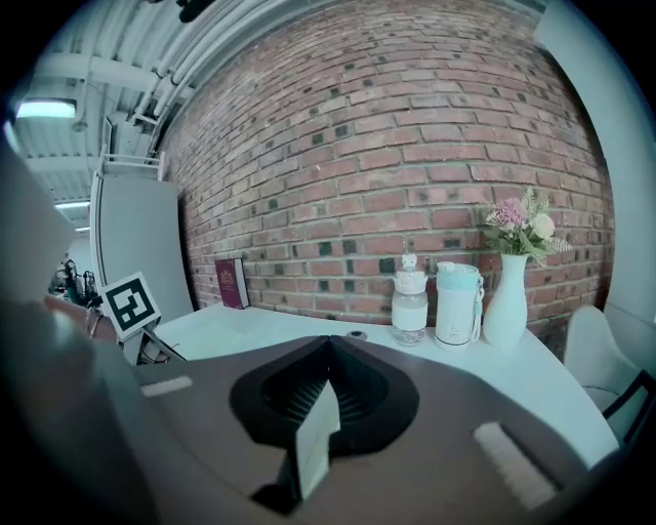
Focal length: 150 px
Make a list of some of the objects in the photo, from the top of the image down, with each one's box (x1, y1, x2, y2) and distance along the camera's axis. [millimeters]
1. clear glass bottle: [392, 254, 428, 346], 290 mm
2. dark red book: [215, 258, 249, 309], 591 mm

